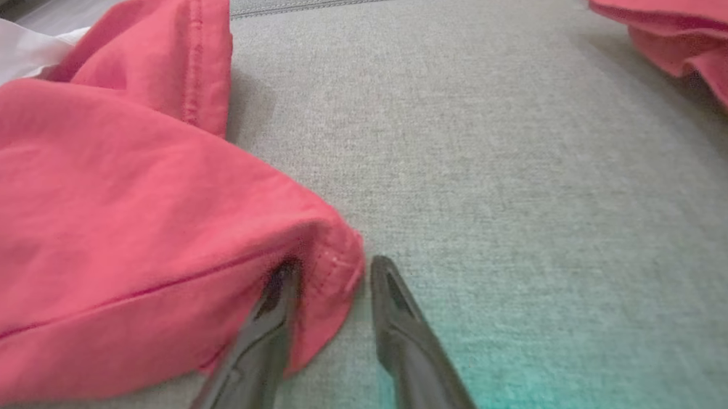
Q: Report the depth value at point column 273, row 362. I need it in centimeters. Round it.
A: Around 7 cm.
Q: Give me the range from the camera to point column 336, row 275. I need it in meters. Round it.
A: I'd estimate 0.09 m.
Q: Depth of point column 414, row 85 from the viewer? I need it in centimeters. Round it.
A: Somewhere near 18 cm.
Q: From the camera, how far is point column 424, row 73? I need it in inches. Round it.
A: Roughly 7 in.
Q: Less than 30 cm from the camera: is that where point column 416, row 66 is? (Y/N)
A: Y
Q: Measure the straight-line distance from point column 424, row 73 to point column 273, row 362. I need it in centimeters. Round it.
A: About 16 cm, straight-line.
